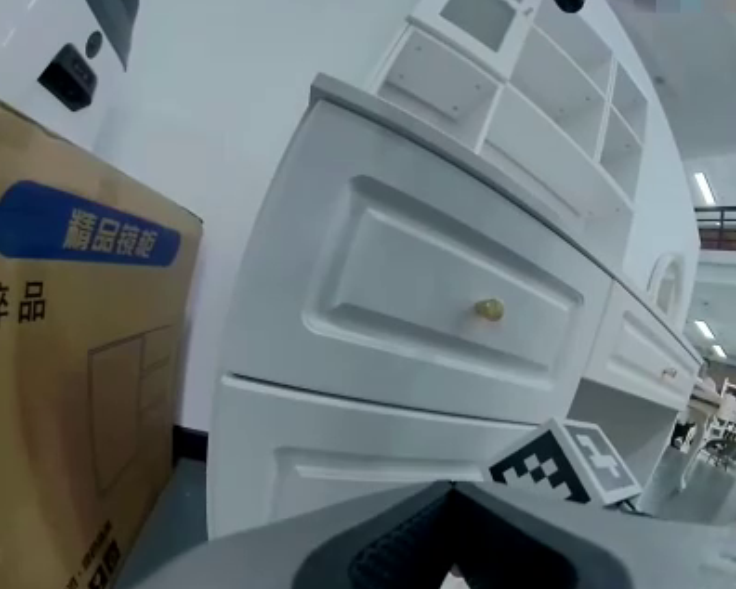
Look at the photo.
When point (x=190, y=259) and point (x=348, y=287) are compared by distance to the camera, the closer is point (x=348, y=287).
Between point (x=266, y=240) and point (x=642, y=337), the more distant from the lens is point (x=642, y=337).
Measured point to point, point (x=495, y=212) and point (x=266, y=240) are 18.6 cm apart.
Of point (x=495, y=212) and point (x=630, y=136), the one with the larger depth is point (x=630, y=136).
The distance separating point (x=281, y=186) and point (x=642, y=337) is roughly 50.8 cm.
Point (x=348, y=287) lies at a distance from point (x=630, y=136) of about 125.1 cm.
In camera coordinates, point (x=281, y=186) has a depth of 20.0 cm.
